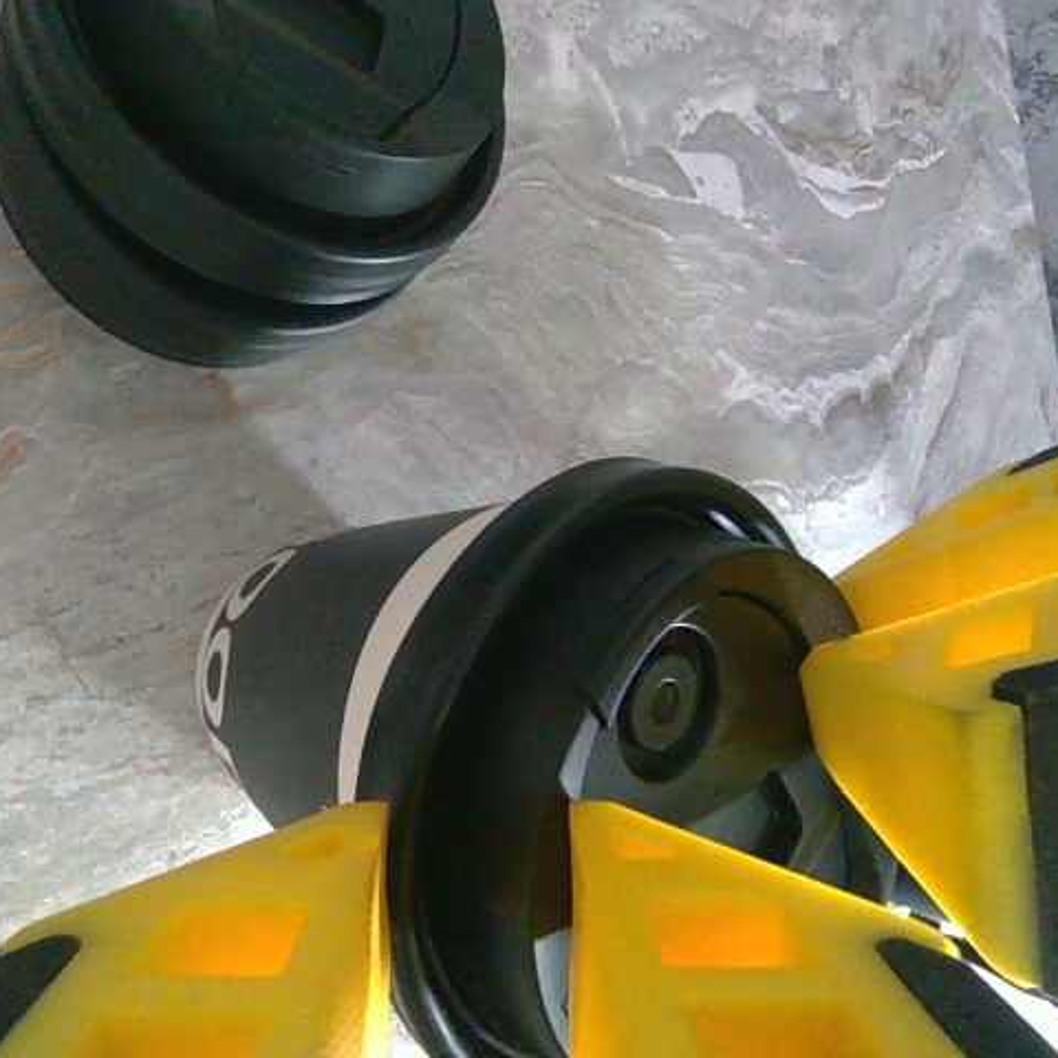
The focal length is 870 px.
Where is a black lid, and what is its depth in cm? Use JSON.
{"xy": [349, 109], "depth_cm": 13.6}
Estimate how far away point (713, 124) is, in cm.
28.5
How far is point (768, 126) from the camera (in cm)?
30.0
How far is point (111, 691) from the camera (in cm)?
18.4
